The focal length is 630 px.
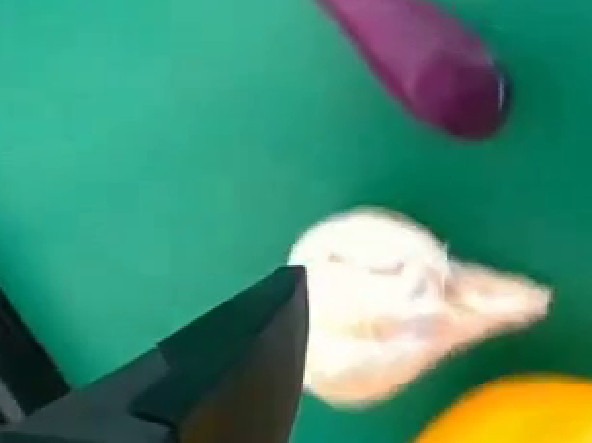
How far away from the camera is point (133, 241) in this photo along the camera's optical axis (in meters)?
0.196

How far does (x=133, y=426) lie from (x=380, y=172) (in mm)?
116

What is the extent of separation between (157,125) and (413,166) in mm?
72

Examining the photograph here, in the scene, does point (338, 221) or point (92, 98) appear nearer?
point (338, 221)

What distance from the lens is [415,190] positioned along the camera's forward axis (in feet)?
0.540

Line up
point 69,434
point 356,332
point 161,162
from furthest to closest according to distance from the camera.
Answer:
point 161,162 > point 356,332 > point 69,434

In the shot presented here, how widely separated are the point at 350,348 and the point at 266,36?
8.2cm

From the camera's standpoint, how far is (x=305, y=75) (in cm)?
16.4

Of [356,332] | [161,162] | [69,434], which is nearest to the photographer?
[69,434]

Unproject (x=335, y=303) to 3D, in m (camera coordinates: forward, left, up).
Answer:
(0.153, -0.010, -0.020)

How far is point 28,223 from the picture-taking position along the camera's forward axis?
8.11 inches

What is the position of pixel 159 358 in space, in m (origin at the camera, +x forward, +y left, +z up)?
(0.076, 0.015, -0.015)

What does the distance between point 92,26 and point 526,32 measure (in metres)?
0.115

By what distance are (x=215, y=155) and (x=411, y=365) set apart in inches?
3.05

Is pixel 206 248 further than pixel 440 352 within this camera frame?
Yes

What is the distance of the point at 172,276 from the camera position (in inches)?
7.72

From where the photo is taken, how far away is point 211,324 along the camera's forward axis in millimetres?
84

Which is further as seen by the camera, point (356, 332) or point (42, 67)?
point (42, 67)

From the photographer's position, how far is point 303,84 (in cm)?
16.5

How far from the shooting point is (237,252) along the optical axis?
7.34 inches

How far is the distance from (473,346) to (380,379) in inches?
1.35

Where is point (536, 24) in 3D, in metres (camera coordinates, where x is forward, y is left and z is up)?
(0.143, -0.057, 0.047)

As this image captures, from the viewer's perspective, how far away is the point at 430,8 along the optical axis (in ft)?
0.462
